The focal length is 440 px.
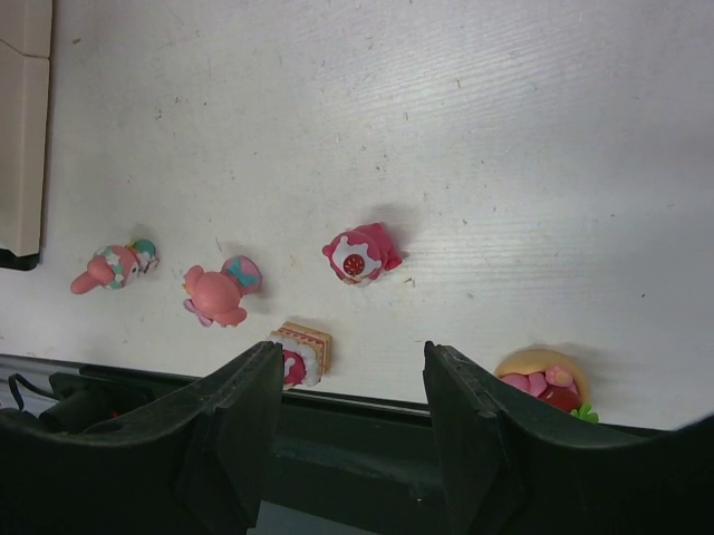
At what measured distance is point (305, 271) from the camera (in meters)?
0.36

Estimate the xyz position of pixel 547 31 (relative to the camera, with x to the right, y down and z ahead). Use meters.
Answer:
(0.107, -0.130, 0.241)

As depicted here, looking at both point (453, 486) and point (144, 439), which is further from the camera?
point (453, 486)

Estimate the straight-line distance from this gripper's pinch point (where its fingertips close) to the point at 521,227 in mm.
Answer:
175

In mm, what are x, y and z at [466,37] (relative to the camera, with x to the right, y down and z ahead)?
(67, -136, 259)

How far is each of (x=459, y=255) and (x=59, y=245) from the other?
0.46 metres

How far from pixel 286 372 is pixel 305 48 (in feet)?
0.78

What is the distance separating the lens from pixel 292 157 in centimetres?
33.6

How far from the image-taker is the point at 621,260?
0.26m

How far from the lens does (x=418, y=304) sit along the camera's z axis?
32.8 cm

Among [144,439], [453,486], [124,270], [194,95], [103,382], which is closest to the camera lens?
[144,439]

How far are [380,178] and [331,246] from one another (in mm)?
64

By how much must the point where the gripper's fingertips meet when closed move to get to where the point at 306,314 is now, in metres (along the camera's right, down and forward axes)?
(-0.039, 0.023, 0.229)

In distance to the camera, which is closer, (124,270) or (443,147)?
(443,147)

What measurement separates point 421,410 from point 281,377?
0.823 feet

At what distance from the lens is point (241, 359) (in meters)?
0.11

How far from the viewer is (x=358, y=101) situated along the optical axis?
11.83 inches

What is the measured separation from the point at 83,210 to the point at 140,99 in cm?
15.5

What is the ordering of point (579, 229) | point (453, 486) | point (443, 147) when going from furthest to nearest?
point (443, 147) → point (579, 229) → point (453, 486)

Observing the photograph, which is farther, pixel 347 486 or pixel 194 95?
pixel 347 486

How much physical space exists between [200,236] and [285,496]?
29.0 centimetres

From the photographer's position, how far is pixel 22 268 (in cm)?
51.0

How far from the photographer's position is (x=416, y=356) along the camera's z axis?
0.34 metres

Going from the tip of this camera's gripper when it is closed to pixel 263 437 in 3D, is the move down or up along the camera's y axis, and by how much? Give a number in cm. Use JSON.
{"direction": "down", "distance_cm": 2.2}

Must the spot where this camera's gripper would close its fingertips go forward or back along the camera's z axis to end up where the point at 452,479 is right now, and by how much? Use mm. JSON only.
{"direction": "back", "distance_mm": 57}

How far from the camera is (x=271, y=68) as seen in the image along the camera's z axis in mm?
321

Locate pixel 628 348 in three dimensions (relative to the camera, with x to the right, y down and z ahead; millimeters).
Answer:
(172, 52, 273)
